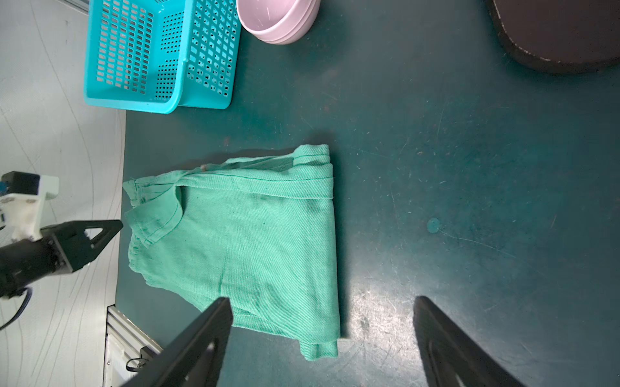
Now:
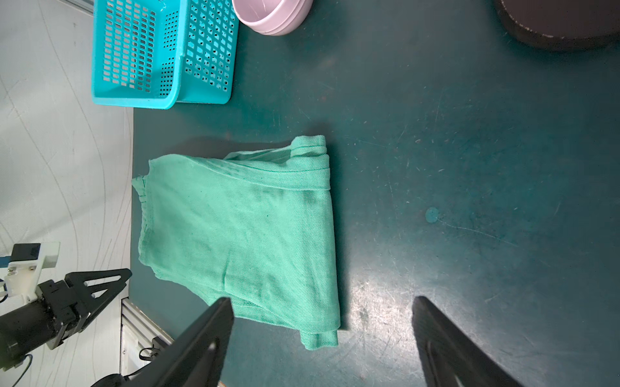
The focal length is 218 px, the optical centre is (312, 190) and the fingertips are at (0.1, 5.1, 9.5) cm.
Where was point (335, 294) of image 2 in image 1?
[336, 304]
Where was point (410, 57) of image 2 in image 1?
[413, 72]
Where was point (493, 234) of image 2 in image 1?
[493, 245]
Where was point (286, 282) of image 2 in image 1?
[285, 291]
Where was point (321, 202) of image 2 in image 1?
[324, 211]
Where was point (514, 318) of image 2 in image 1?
[513, 327]
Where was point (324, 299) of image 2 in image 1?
[325, 309]
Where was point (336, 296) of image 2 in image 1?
[337, 306]
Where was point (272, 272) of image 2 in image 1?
[270, 281]
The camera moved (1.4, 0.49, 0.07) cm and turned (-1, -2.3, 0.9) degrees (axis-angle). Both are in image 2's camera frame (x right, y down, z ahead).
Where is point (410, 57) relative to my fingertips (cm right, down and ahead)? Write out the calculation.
In image 1: (413, 72)
Lens distortion: small
Corrected for the turn = (413, 72) rotated by (1, 2.3, -0.9) degrees = (423, 63)
Disparity in x = 423 - 410 = 13 px
Pixels from centre = 423 - 312 = 111 px
Depth = (focal length * move right - pixels from centre * move ahead) / disparity = (218 * 1.4 - 111 * 0.07) / 13 = (305.2 - 7.77) / 13 = 297.43 / 13 = 22.9 cm
Right of the camera ~ 10.3 cm
Down from the camera ~ -13.2 cm
Offset = (right, down, depth) - fingertips = (10.3, -13.2, 22.9) - (0.1, 5.1, 9.5) = (10.2, -18.3, 13.4) cm
Between the fingers? no
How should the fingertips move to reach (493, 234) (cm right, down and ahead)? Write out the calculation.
In image 1: (493, 245)
Lens distortion: small
Corrected for the turn = (493, 245) rotated by (1, 2.3, -0.9) degrees = (508, 240)
Disparity in x = 508 - 493 = 15 px
Pixels from centre = 508 - 312 = 196 px
Depth = (focal length * move right - pixels from centre * move ahead) / disparity = (218 * 1.4 - 196 * 0.07) / 15 = (305.2 - 13.72) / 15 = 291.48 / 15 = 19.4 cm
Right of the camera ~ 16.2 cm
Down from the camera ~ 3.7 cm
Offset = (right, down, depth) - fingertips = (16.2, 3.7, 19.4) - (0.1, 5.1, 9.5) = (16.1, -1.4, 9.9) cm
Between the fingers? no
